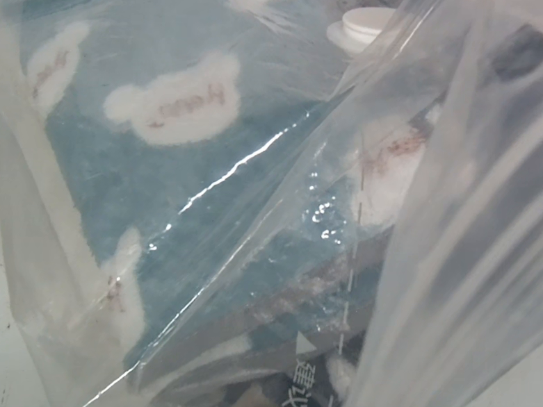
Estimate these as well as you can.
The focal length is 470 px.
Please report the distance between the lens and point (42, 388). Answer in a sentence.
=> The distance between the lens and point (42, 388) is 29.2 centimetres.
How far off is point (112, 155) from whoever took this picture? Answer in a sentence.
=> The range from the camera to point (112, 155) is 19.8 centimetres.
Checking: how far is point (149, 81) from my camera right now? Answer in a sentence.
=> Point (149, 81) has a depth from the camera of 20.1 centimetres.
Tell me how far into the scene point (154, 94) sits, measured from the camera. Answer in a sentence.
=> Looking through the camera, point (154, 94) is about 19.7 centimetres away.
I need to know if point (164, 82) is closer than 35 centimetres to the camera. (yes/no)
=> yes
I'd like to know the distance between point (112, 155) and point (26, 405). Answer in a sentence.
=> The Euclidean distance from point (112, 155) to point (26, 405) measures 17.6 centimetres.
